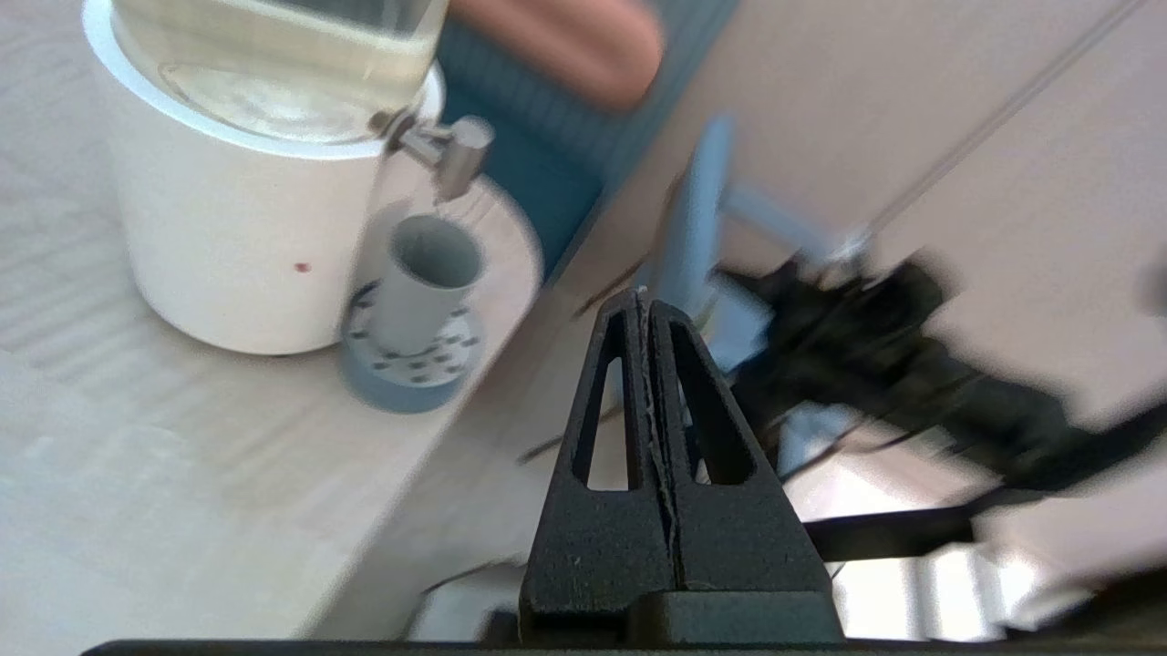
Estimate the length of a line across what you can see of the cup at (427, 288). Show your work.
True size ≈ 12.3 cm
Opposite edges: (412, 355), (444, 219)
Apparent size = √((444 - 412)² + (355 - 219)²) = 140 px
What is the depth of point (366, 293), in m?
0.533
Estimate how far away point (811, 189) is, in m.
1.336
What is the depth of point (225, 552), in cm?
43.4
